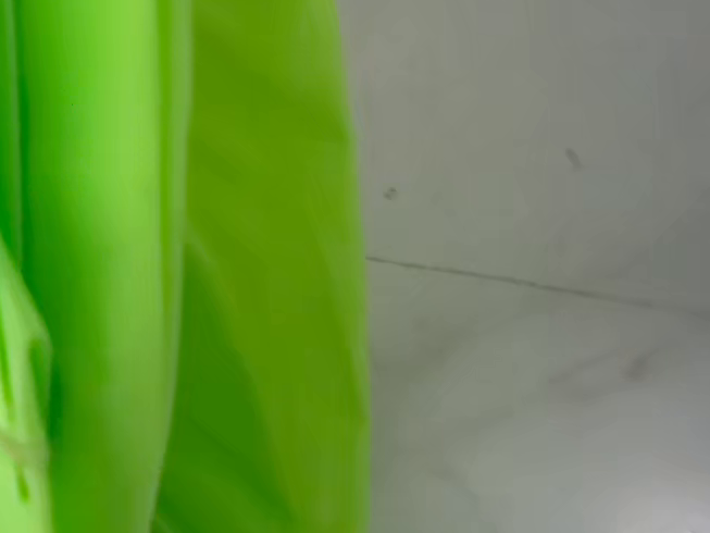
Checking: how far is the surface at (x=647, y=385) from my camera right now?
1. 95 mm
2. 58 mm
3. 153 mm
3.
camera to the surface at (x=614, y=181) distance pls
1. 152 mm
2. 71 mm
1.
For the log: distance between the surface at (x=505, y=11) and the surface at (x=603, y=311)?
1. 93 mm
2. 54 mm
2.
